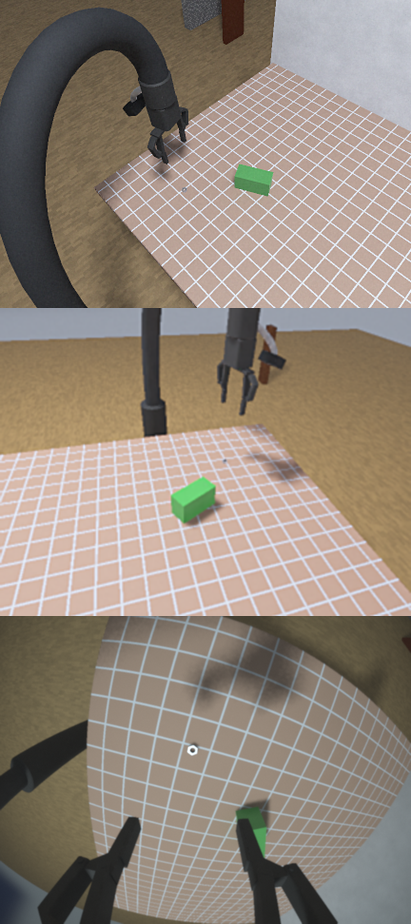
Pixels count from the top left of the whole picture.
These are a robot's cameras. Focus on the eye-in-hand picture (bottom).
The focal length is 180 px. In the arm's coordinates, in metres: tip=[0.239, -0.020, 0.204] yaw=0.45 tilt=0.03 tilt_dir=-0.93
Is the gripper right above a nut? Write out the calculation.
Nut: pixel (192, 752)
Going straight down, the gripper lands at: (194, 747)
Offset right in the picture ≈ -0.003 m
Offset up in the picture ≈ -0.009 m
Picture right, in the arm's axes = (cos(yaw), sin(yaw)) = (cos(0.45), sin(0.45)) = (0.900, 0.435)
Picture up, in the arm's axes = (-sin(yaw), cos(yaw)) = (-0.435, 0.900)
Move = offset right · picture right + offset up · picture up = -0.003 · (0.900, 0.435) + (-0.009) · (-0.435, 0.900) = (0.001, -0.009) m
Goal = tip + move = (0.239, -0.020) + (0.001, -0.009) = (0.240, -0.029) m
Distance to move = √(0.001² + (-0.009)²) = 0.009 m
Lined up (within 0.02 m)? 0.009 < 0.02, so yes
